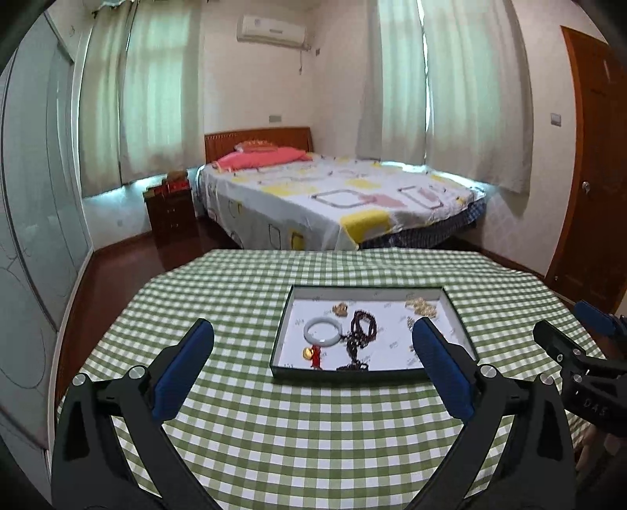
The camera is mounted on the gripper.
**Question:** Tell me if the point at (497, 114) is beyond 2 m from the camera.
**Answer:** nope

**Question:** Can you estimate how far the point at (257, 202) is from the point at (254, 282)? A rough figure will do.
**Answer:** 0.67 m

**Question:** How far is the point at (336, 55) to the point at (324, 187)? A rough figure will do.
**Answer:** 2.17 m

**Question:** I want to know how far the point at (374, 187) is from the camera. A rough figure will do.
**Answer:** 1.19 m

